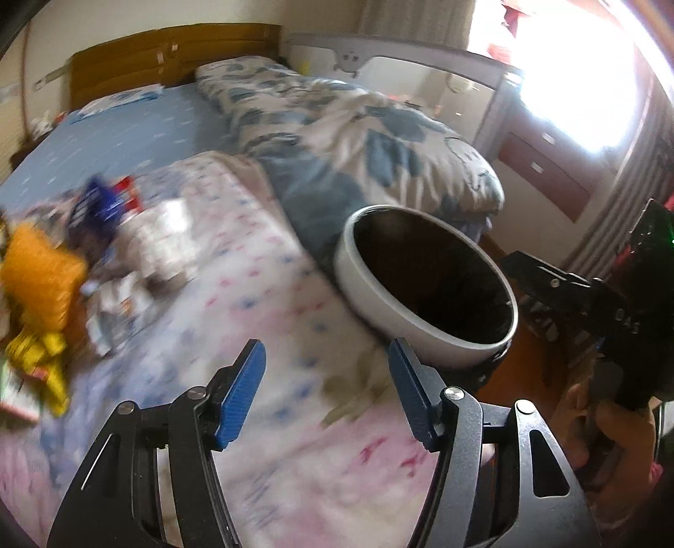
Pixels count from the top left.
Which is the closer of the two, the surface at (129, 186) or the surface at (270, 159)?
Between the surface at (270, 159) and the surface at (129, 186), the nearer to the camera turns out to be the surface at (129, 186).

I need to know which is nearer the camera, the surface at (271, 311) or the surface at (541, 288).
Between the surface at (271, 311) and the surface at (541, 288), the lens is nearest to the surface at (541, 288).

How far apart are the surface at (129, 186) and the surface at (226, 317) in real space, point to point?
The direct distance between the surface at (129, 186) and the surface at (226, 317) works out to 174 mm.

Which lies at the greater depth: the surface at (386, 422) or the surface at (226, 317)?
Of the surface at (386, 422) and the surface at (226, 317), the more distant from the viewpoint is the surface at (226, 317).

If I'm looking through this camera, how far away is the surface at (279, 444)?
The surface at (279, 444) is at a depth of 127 mm.

